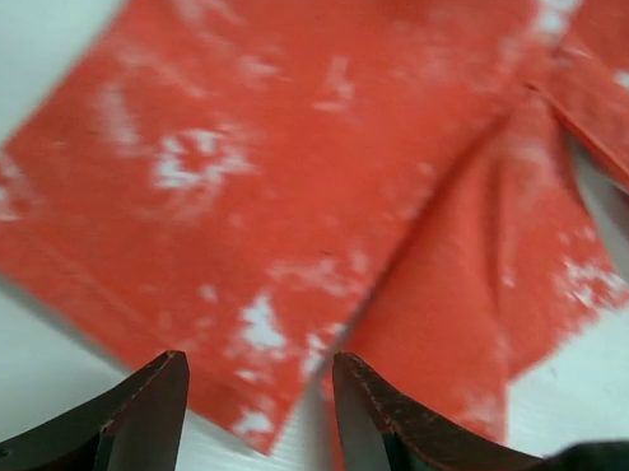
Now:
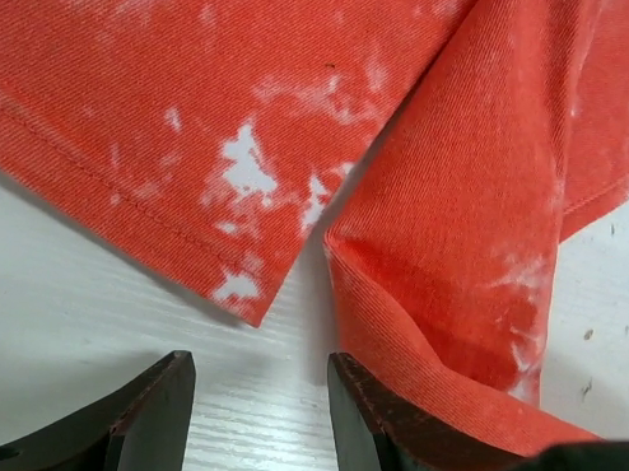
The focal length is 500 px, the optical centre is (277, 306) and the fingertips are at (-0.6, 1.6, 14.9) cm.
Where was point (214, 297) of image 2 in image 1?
[235, 430]
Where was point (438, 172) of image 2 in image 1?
[408, 332]
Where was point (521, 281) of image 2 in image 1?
[480, 417]
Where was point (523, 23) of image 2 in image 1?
[462, 226]
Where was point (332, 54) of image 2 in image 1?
[328, 245]
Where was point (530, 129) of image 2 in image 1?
[475, 300]
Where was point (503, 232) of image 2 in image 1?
[461, 378]
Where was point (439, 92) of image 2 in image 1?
[406, 273]
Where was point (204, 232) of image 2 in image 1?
[228, 378]
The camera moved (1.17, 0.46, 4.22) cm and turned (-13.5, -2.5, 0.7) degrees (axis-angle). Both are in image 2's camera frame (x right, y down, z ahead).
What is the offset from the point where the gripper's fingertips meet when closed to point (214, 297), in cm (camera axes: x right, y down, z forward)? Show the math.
In image 1: (235, 430)
Lens distortion: small
Corrected for the turn = (235, 430) rotated by (13.5, 2.5, -0.7) degrees = (259, 310)
Shift in x = 259 − 214 = 45 px
Pixels from centre = 259 − 277 = -18 px
Depth = (focal length × move right − pixels from centre × move ahead) ÷ shift = (500 × 1.17 − (-18) × 4.22) ÷ 45 = (585 − (-75.96)) ÷ 45 = 660.96 ÷ 45 = 14.7 cm
Right of the camera = (x − centre x) × depth ÷ focal length = (214 − 277) × 14.7 ÷ 500 = -1.9 cm
Down from the camera = (y − centre y) × depth ÷ focal length = (297 − 306) × 14.7 ÷ 500 = -0.3 cm
From the fingertips = (right, down, depth) − fingertips = (-1.9, -0.3, 14.7) − (-0.6, 1.6, 14.9) = (-1.3, -1.9, -0.2) cm
Between the fingers? maybe
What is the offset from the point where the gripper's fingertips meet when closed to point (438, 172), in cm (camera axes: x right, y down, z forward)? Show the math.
In image 1: (408, 332)
Lens distortion: small
Corrected for the turn = (408, 332) rotated by (13.5, 2.5, -0.7) degrees = (434, 211)
Shift in y = 211 − 172 = 39 px
Pixels from centre = 211 − 306 = -95 px
Depth = (focal length × move down − pixels from centre × move ahead) ÷ shift = (500 × 0.46 − (-95) × 4.22) ÷ 39 = (230 − (-400.9)) ÷ 39 = 630.9 ÷ 39 = 16.2 cm
Right of the camera = (x − centre x) × depth ÷ focal length = (438 − 277) × 16.2 ÷ 500 = 5.2 cm
Down from the camera = (y − centre y) × depth ÷ focal length = (172 − 306) × 16.2 ÷ 500 = -4.3 cm
From the fingertips = (right, down, depth) − fingertips = (5.2, -4.3, 16.2) − (-0.6, 1.6, 14.9) = (5.8, -5.9, 1.3) cm
Between the fingers? no
